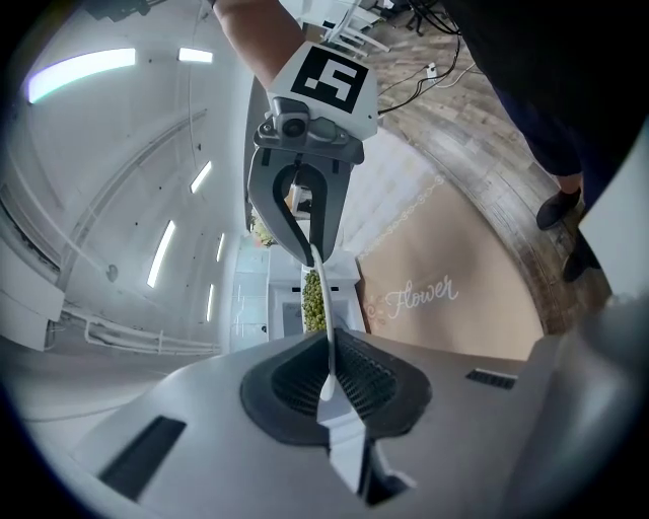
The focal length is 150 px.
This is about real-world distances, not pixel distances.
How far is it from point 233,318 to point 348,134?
5.754 meters

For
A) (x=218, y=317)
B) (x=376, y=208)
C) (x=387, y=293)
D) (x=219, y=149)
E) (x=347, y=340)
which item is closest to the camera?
(x=347, y=340)

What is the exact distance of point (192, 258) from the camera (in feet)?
12.435

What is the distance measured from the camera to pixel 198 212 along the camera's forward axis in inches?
151.35

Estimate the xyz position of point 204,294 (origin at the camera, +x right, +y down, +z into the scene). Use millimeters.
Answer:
(-3962, 1229, 4171)

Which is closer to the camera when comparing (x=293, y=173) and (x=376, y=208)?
(x=293, y=173)

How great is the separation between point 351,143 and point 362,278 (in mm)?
347

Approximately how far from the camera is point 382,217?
1.177ft

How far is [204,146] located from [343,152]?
5.492 m

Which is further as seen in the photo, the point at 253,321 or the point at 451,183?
the point at 253,321

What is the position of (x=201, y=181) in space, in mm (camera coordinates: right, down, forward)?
(-3168, -1927, 3036)

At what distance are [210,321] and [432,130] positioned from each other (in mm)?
6150

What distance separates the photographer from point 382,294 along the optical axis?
1.125 ft

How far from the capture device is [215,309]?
4.379 meters

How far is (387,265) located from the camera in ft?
1.105

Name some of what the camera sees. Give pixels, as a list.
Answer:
- plate (322, 314)

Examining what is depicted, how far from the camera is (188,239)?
11.642 feet

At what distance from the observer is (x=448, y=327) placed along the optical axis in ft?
0.636
